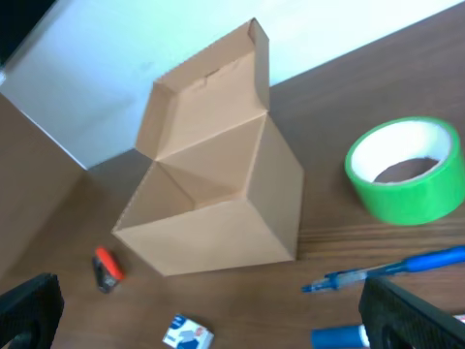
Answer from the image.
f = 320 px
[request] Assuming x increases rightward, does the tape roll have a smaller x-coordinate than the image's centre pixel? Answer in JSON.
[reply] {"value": "no"}
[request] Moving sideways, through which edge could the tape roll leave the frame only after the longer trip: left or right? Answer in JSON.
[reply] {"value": "left"}
